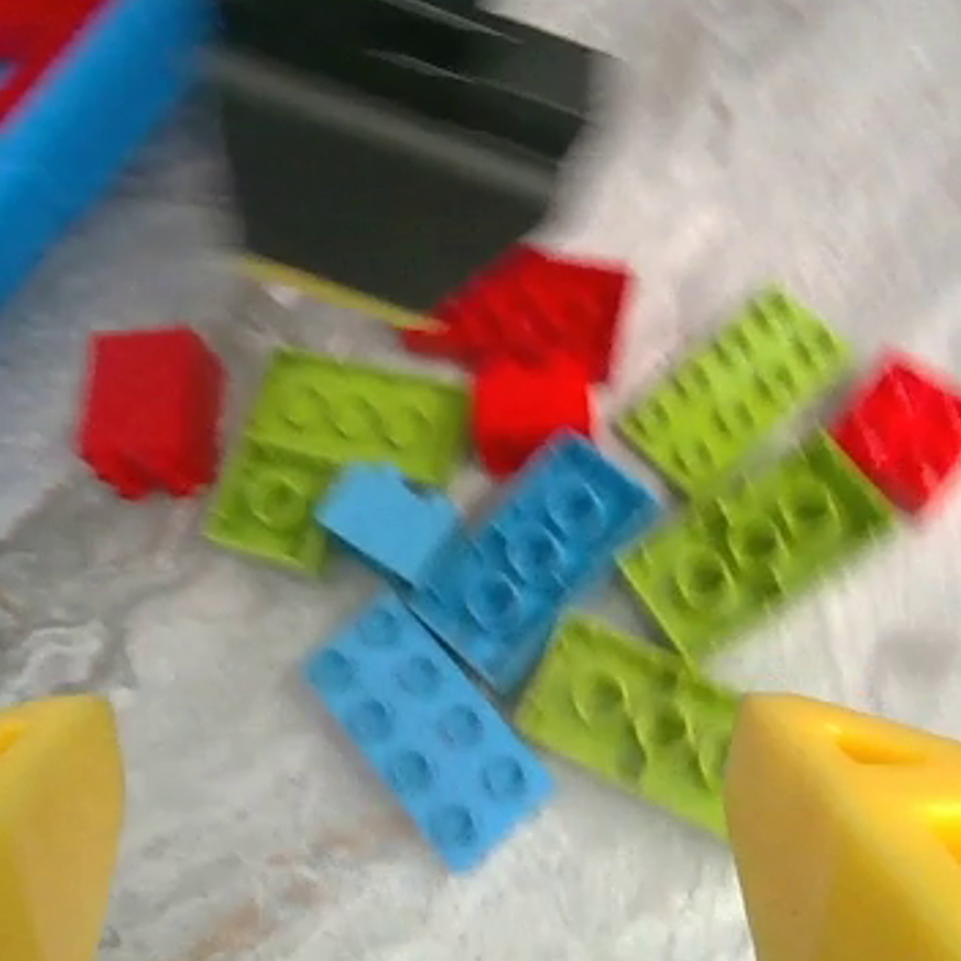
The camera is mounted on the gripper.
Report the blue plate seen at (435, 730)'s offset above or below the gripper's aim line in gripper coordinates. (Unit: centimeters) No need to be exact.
down 12
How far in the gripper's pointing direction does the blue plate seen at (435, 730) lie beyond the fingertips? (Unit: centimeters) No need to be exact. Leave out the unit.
13
